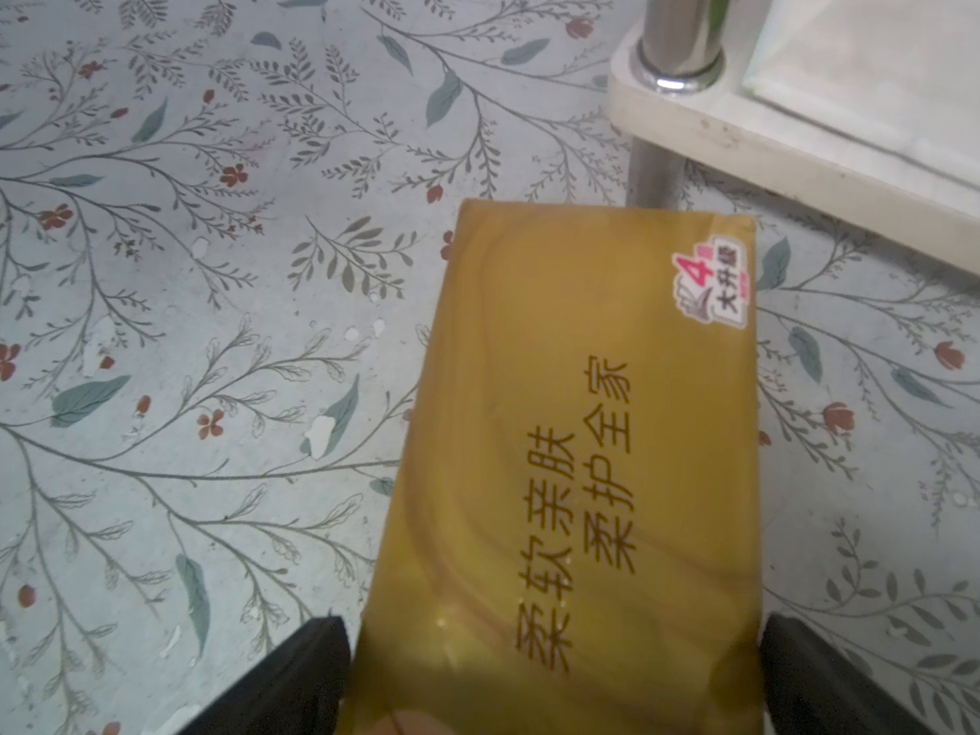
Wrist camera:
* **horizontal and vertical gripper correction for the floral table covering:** 7.4 in to the left, then 3.1 in up
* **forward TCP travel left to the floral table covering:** 7.6 in
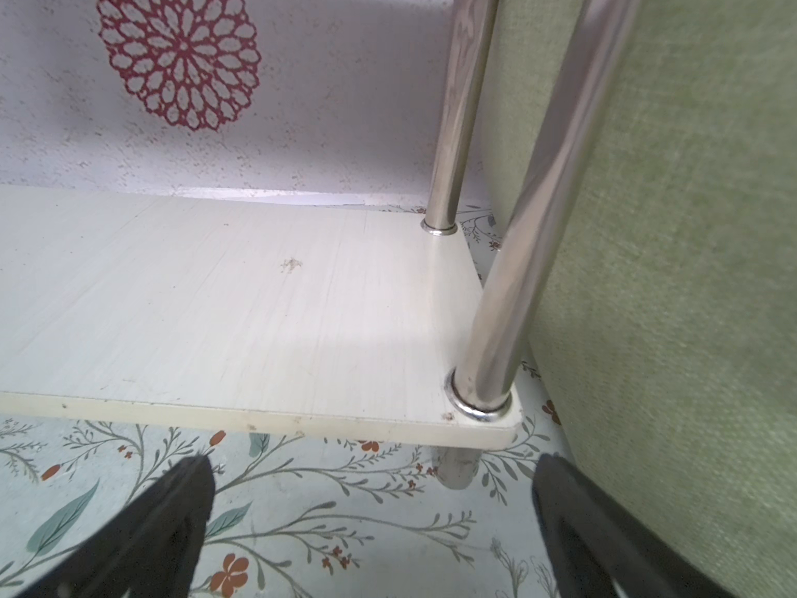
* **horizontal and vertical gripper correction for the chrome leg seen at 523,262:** 2.0 in to the right, then 1.6 in up
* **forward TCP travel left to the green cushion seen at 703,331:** 0.8 in
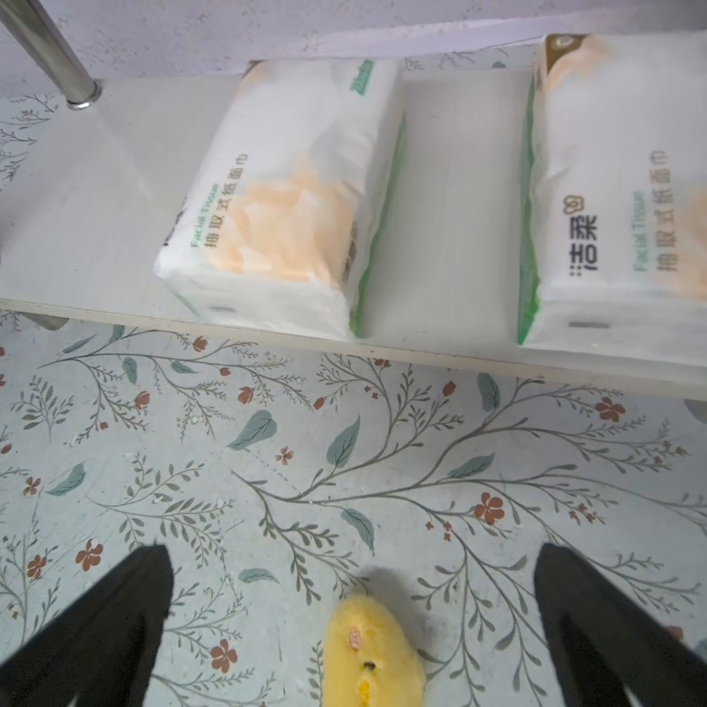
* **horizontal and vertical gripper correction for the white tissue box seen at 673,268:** 4.2 in to the right, then 2.0 in up
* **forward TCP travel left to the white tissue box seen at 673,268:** 2.7 in
